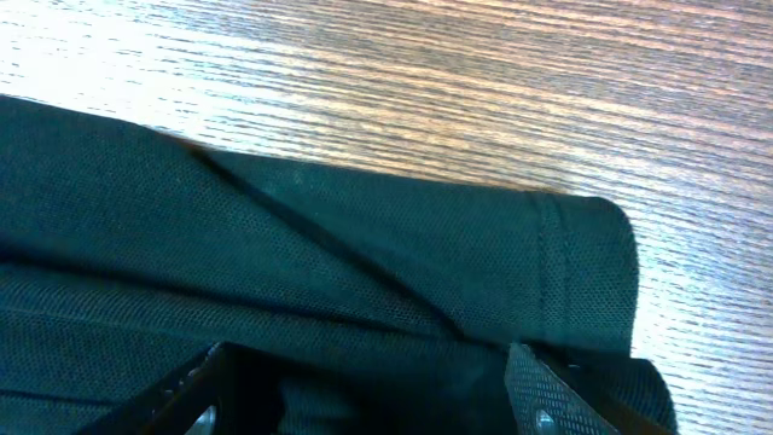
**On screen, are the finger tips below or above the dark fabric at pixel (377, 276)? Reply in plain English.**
The finger tips appear below the dark fabric at pixel (377, 276) in the photo.

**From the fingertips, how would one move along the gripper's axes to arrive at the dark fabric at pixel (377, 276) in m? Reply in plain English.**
It needs 0.001 metres left, 0.016 metres up and 0.012 metres forward.

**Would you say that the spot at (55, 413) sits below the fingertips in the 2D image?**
Yes.

